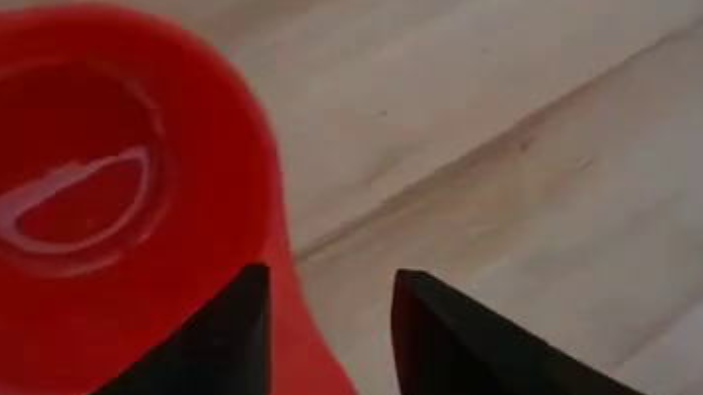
Report fingertip-to-red measuring cup near x=58, y=251 range. Tell me briefly.
=> Approximately 7.4 cm.
